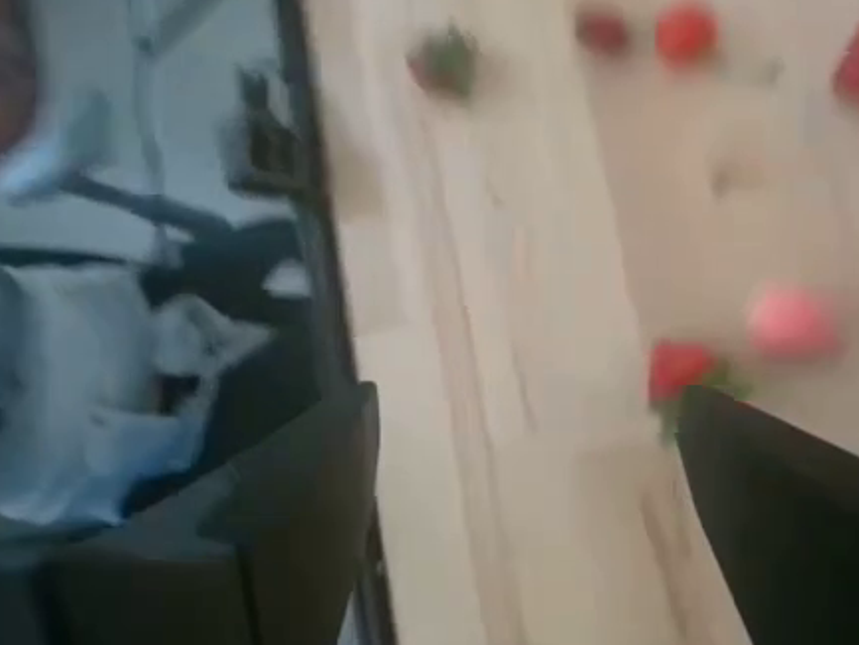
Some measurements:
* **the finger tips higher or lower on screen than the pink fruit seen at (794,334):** lower
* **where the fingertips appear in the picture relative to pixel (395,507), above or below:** above
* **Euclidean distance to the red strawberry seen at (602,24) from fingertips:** 24.0 cm
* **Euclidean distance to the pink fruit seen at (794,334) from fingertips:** 15.7 cm
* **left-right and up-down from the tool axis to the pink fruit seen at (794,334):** 10.2 cm to the right; 3.2 cm down
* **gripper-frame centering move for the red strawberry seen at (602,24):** 4.6 cm to the right; 7.6 cm up
